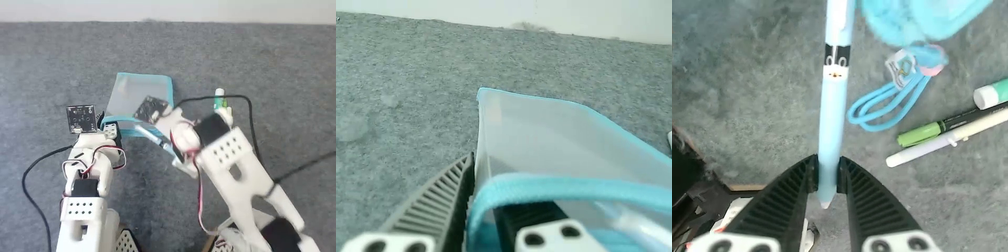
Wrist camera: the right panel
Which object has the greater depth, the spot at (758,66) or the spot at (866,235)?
the spot at (758,66)
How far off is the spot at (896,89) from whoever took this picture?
21.7cm
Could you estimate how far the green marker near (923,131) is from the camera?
22.7cm
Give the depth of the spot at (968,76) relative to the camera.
21.8cm
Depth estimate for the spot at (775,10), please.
19.2cm
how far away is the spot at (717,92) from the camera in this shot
21.5cm
